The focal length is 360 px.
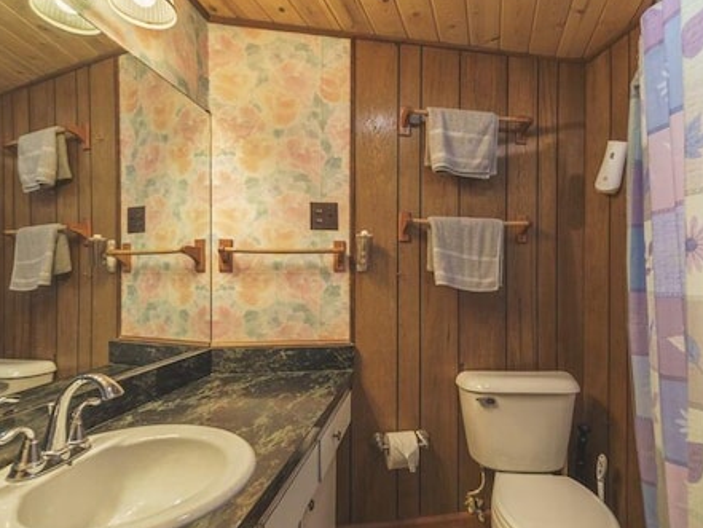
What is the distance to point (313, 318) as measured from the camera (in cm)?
153

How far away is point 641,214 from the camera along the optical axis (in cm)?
109

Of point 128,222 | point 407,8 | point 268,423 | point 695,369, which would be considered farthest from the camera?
point 407,8

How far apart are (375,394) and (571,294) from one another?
102cm

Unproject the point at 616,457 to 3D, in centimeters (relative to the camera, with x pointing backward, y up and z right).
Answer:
(-142, -84, 115)

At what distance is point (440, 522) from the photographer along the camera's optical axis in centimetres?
148

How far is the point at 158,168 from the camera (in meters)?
1.34

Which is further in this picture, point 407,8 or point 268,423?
point 407,8

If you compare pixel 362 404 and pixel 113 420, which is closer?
pixel 113 420

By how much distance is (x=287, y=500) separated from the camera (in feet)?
2.64

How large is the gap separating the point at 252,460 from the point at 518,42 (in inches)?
72.7

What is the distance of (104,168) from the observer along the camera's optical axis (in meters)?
1.09

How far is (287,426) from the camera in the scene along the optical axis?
910 mm

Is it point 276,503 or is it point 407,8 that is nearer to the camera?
point 276,503

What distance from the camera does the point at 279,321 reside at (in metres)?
1.51

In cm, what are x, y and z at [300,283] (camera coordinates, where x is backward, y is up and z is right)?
(-153, -9, -20)

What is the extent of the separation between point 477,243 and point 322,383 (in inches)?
33.2

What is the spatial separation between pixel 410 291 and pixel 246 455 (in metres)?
1.00

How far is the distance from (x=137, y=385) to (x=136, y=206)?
21.7 inches

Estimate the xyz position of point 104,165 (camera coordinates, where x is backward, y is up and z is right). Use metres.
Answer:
(-1.09, 0.26, -0.68)

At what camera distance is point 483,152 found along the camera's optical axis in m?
1.53

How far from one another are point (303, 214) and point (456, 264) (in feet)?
2.18

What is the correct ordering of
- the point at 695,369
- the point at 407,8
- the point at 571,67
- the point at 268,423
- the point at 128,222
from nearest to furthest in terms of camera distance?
the point at 695,369
the point at 268,423
the point at 128,222
the point at 407,8
the point at 571,67
